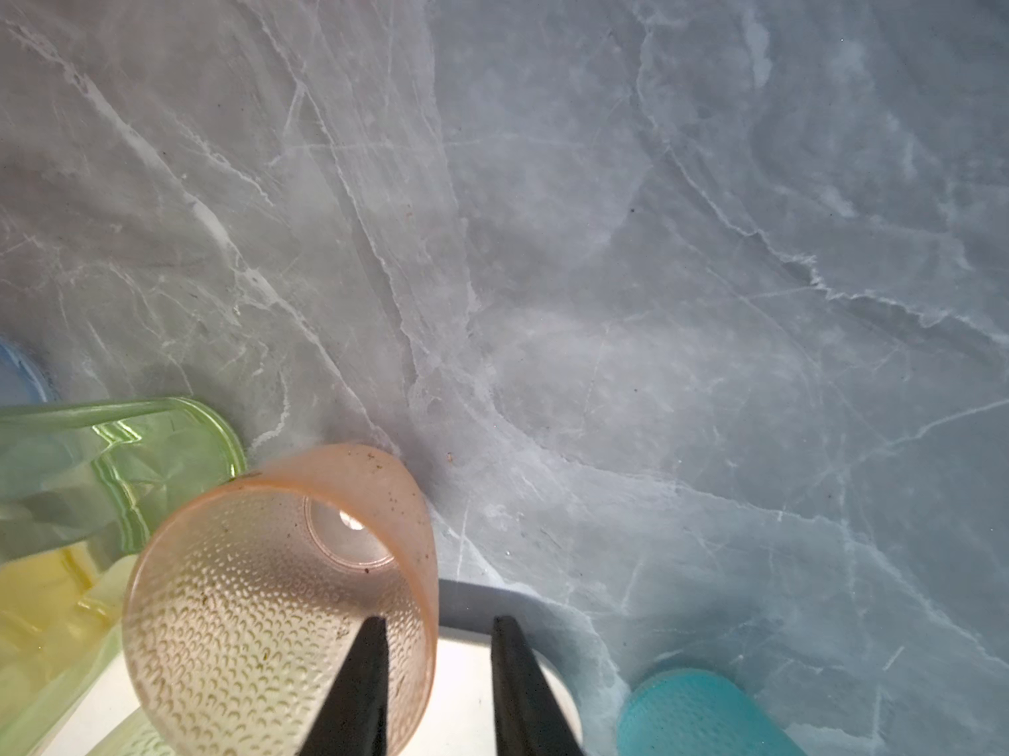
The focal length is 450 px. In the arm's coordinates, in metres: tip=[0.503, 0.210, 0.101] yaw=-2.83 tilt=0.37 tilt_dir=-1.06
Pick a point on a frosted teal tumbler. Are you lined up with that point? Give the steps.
Frosted teal tumbler: pixel (698, 741)
Where the gripper would land: (458, 497)
Offset right in the picture ≈ 0.081 m
Offset up in the picture ≈ -0.067 m
Picture right, in the arm's axes = (cos(yaw), sin(yaw)) = (cos(-2.83), sin(-2.83)) = (-0.952, -0.307)
Picture up, in the arm's axes = (-sin(yaw), cos(yaw)) = (0.307, -0.952)
Move = offset right · picture right + offset up · picture up = 0.081 · (-0.952, -0.307) + (-0.067) · (0.307, -0.952) = (-0.098, 0.039) m
Goal = tip + move = (0.503, 0.210) + (-0.098, 0.039) = (0.405, 0.249) m
Distance to move = √((-0.098)² + 0.039²) = 0.105 m
Lined up (within 0.02 m)? 0.105 ≥ 0.02, so no
